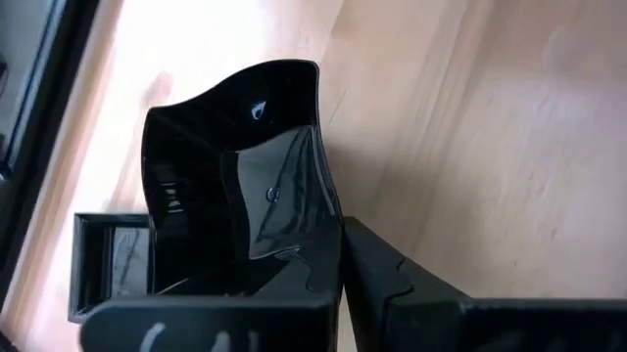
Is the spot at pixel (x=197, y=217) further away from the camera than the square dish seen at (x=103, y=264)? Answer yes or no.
no
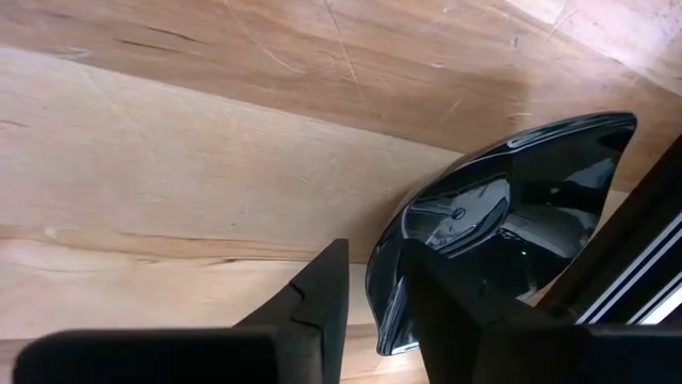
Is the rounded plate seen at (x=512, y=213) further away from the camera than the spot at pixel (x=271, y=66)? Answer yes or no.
yes
